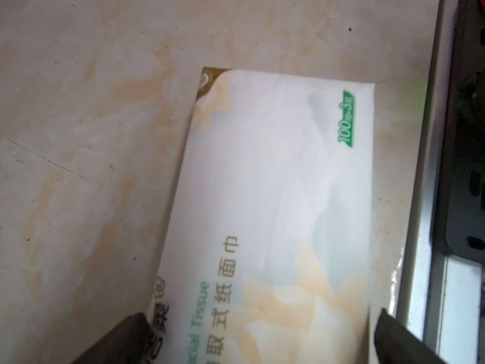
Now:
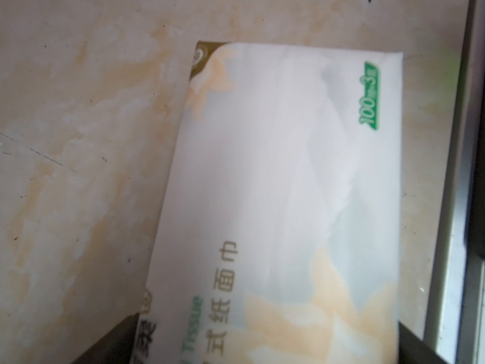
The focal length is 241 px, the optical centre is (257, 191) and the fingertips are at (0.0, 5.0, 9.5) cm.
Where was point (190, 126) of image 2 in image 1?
[195, 141]
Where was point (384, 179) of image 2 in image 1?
[357, 187]
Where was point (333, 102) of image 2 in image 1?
[317, 124]
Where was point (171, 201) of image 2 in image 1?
[180, 204]
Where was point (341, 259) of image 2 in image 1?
[322, 251]
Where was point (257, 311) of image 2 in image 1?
[253, 292]
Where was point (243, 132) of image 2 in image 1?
[242, 147]
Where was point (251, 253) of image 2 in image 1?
[249, 246]
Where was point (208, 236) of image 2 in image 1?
[213, 232]
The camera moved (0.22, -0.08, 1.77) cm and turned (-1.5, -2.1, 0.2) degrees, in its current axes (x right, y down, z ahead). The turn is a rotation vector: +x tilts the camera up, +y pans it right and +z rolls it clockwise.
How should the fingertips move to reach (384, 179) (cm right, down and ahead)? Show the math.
In image 1: (357, 187)
Lens distortion: small
With the camera's turn undone = (357, 187) rotated by (1.5, 2.1, -0.2) degrees = (368, 180)
Parallax in x = 368 - 384 = -16 px
Pixels from centre = 368 - 257 = 111 px
Depth = (focal length × move right - pixels from centre × move ahead) / parallax = (241 × 0.22 - 111 × 1.77) / (-16) = (53.02 - 196.47) / (-16) = -143.45 / (-16) = 9.0 cm
Right of the camera = (x - centre x) × depth / focal length = (384 - 257) × 9.0 / 241 = 4.7 cm
Down from the camera = (y - centre y) × depth / focal length = (179 - 191) × 9.0 / 241 = -0.4 cm
Offset = (right, down, depth) - fingertips = (4.7, -0.4, 9.0) - (0.0, 5.0, 9.5) = (4.7, -5.4, -0.5) cm
Is that point where the fingertips would close? no
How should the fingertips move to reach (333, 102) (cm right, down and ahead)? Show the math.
In image 1: (317, 124)
Lens distortion: small
With the camera's turn undone = (317, 124) rotated by (1.5, 2.1, -0.2) degrees = (327, 116)
Parallax in y = 116 - 102 = 14 px
Pixels from centre = 116 - 191 = -75 px
Depth = (focal length × move down - pixels from centre × move ahead) / parallax = (241 × (-0.08) - (-75) × 1.77) / 14 = (-19.28 - (-132.75)) / 14 = 113.47 / 14 = 8.1 cm
Right of the camera ≈ 2.6 cm
Down from the camera ≈ -2.8 cm
Offset = (right, down, depth) - fingertips = (2.6, -2.8, 8.1) - (0.0, 5.0, 9.5) = (2.6, -7.8, -1.4) cm
Is that point where the fingertips would close? no
